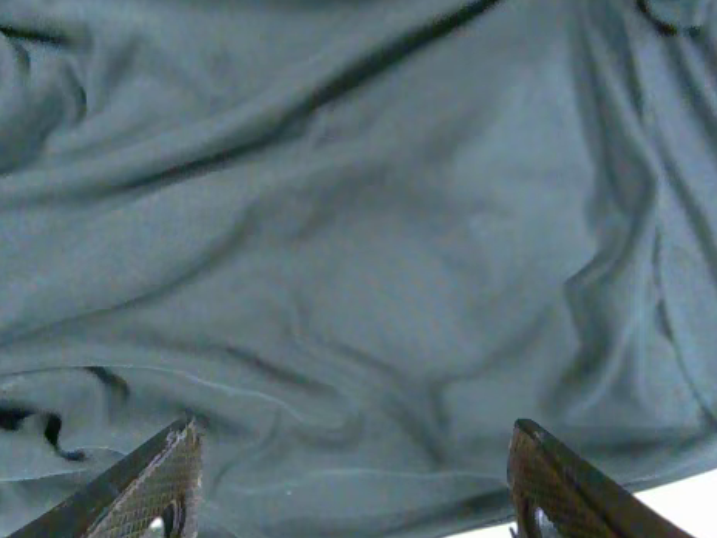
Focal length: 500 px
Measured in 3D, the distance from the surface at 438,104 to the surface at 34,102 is 21.3 centimetres.
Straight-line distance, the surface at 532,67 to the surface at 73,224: 27.4 centimetres.
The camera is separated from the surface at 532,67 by 30.4 centimetres.
